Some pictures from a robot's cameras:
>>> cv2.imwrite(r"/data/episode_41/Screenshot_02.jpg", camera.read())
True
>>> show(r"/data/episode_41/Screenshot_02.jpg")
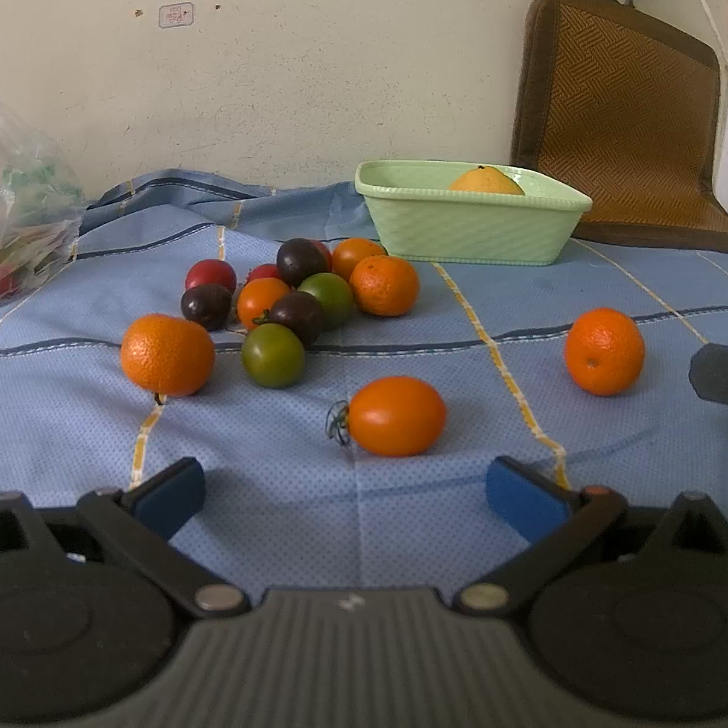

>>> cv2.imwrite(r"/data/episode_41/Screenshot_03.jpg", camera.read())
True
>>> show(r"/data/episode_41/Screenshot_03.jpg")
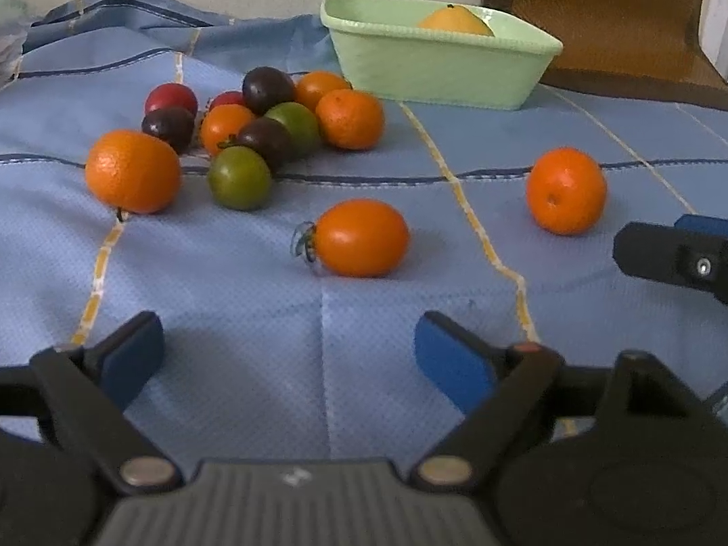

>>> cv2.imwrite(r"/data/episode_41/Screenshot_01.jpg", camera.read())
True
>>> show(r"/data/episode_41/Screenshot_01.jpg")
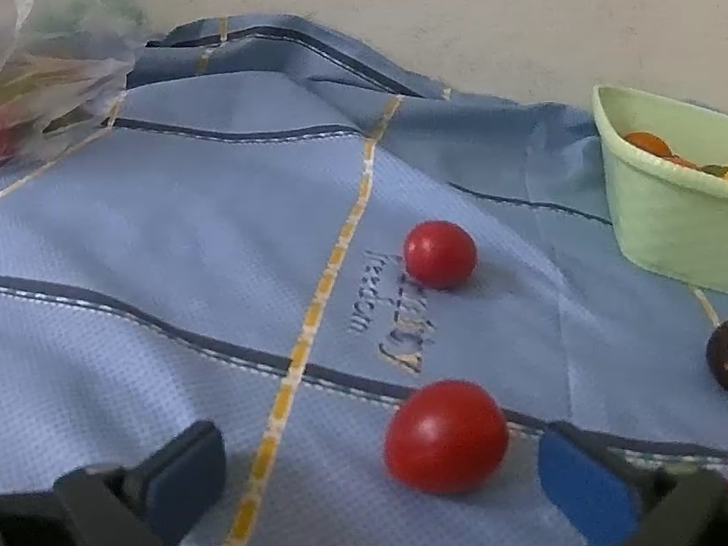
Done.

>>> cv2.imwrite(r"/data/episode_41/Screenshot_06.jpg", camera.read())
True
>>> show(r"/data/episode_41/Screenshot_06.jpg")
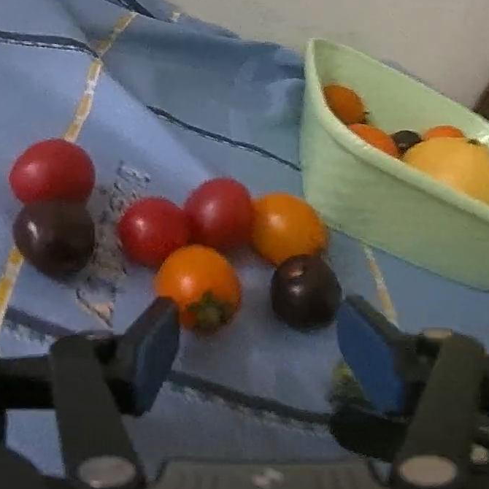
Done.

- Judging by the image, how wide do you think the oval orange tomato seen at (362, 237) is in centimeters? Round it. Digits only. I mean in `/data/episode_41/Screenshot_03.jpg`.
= 4
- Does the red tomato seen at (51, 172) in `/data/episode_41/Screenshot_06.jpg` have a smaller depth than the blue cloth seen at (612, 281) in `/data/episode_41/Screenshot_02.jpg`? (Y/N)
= Y
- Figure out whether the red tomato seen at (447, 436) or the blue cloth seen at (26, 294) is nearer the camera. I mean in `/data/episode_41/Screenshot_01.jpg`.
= red tomato
